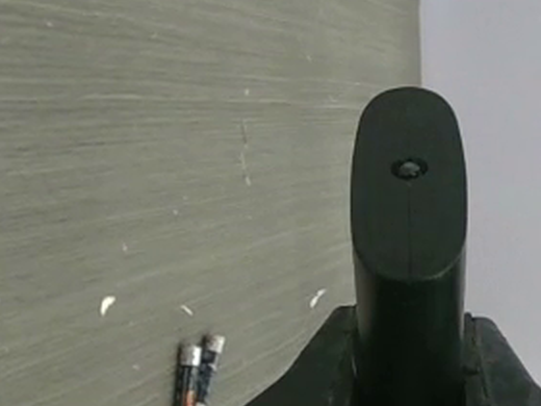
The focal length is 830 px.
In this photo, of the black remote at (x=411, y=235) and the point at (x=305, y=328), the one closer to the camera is the black remote at (x=411, y=235).
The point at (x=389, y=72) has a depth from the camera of 75 cm.
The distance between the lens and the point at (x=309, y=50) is 58 cm.
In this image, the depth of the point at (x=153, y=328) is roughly 41 cm.
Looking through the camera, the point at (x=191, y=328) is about 44 cm away.
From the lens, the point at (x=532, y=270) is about 82 cm away.
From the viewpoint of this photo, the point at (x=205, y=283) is 46 cm away.
